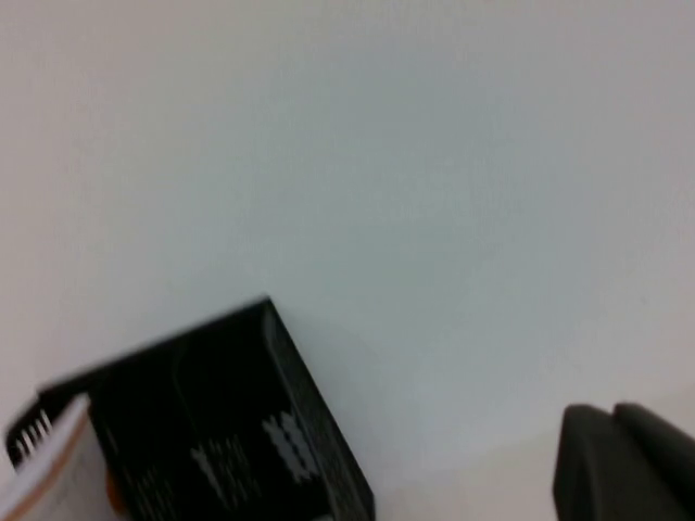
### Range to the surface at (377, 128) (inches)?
Maybe 22.7 in.

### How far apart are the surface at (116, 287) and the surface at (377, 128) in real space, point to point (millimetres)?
Approximately 284 mm.

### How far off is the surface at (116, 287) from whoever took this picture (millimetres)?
The camera is 622 mm from the surface at (116, 287).

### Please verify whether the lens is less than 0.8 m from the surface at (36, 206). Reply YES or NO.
YES

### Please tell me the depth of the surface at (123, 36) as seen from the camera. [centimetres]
I'd say 56.0 cm.

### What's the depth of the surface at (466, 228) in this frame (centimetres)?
60.9 cm from the camera.

